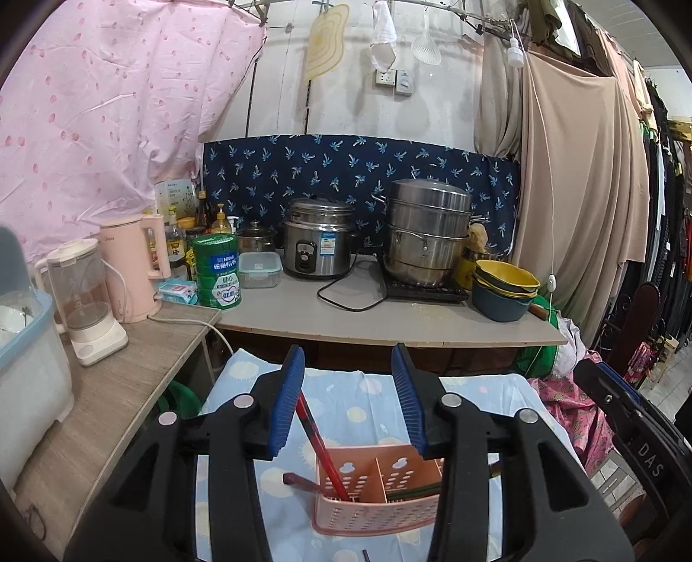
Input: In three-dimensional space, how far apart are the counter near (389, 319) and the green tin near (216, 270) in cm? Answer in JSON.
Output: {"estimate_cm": 46.9}
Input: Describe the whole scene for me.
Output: A black gripper with blue-tipped fingers faces a table covered with a light blue cloth, where a pink divided basket holds some long, thin items. Behind it, a counter holds cooking appliances, a stacked steel pot, a green tin and some bowls. A pink curtain hangs on the left, and beige cloth and clothes hang on the right.
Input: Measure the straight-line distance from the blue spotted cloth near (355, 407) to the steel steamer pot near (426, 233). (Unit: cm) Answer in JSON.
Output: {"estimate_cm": 52.1}
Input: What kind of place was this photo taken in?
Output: It is a cluttered home kitchen area with clothes hanging off to one side.
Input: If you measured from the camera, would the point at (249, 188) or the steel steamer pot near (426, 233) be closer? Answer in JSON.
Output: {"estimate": "steel steamer pot near (426, 233)"}
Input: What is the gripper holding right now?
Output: Nothing, its fingers are open.
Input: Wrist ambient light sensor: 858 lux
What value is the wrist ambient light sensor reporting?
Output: 858 lux
